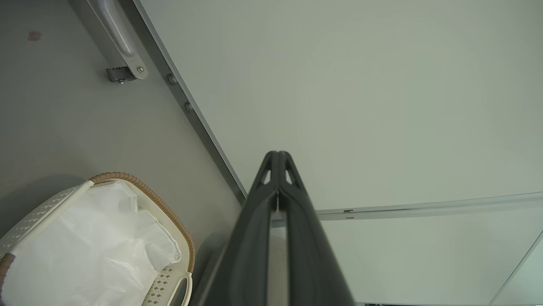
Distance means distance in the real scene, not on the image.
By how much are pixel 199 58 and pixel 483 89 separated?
72.7 cm

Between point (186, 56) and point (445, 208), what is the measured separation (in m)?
1.029

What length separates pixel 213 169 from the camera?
817 millimetres

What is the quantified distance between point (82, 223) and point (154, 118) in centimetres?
33.1

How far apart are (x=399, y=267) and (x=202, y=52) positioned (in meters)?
1.302

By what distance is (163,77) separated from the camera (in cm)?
65.0

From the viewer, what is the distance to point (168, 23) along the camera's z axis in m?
0.526

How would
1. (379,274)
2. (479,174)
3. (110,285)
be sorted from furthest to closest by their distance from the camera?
(379,274), (479,174), (110,285)

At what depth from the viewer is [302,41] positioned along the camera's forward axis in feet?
1.648

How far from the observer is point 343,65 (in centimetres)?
51.8

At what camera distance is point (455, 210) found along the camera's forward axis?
0.752m

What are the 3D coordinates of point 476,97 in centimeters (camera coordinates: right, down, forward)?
(50.6, -11.9, 49.8)

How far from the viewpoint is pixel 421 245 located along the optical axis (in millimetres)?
904

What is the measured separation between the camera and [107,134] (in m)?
0.466

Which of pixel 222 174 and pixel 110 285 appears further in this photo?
pixel 222 174

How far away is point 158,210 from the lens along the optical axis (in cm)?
41.3

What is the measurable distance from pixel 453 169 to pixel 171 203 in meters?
0.882

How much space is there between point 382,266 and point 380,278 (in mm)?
147

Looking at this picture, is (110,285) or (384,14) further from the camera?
(384,14)

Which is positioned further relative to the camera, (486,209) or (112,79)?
(486,209)

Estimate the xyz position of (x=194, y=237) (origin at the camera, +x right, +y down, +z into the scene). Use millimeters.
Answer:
(-255, 301, 667)

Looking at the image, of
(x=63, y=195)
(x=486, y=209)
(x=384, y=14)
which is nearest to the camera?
(x=63, y=195)

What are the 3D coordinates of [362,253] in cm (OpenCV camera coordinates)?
(44.0, 53.4, 101.0)
